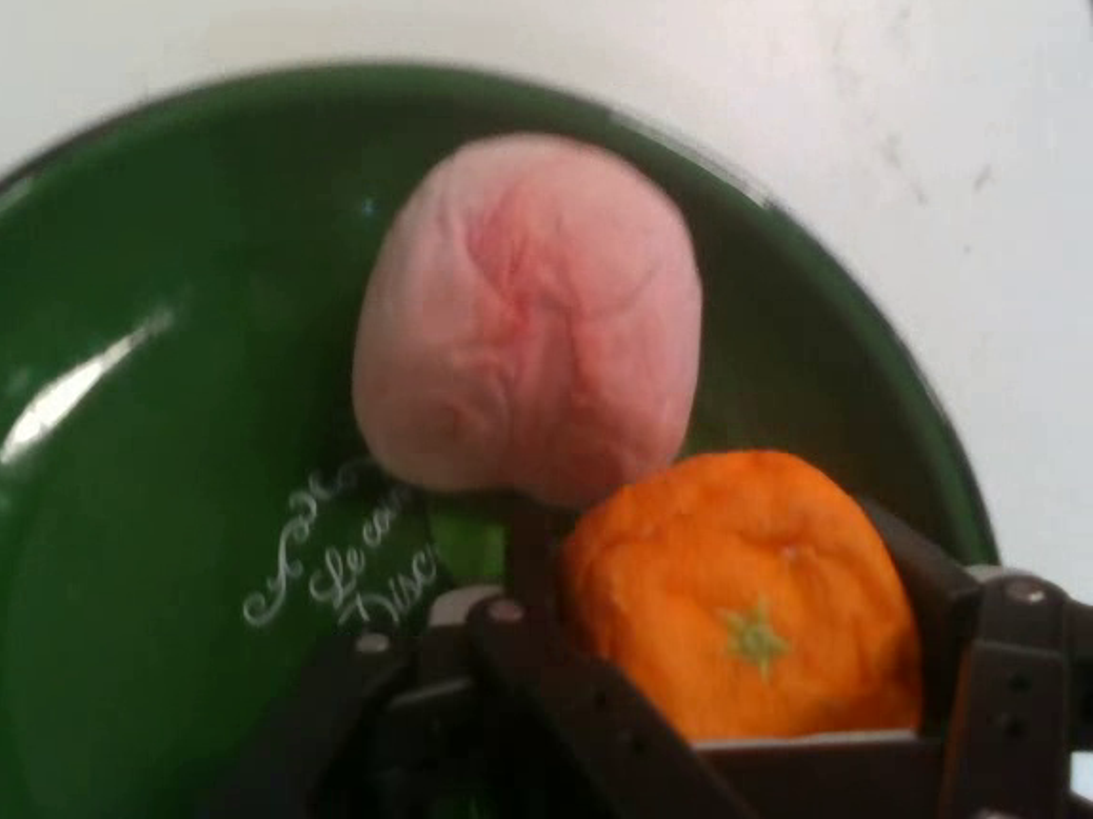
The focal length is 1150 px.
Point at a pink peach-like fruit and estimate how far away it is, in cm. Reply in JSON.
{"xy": [526, 313], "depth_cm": 19.5}
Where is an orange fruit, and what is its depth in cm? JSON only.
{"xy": [741, 602], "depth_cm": 14.8}
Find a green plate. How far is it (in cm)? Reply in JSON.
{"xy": [103, 532], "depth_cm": 22.9}
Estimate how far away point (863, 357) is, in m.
0.237
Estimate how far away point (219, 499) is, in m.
0.235
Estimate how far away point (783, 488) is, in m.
0.162
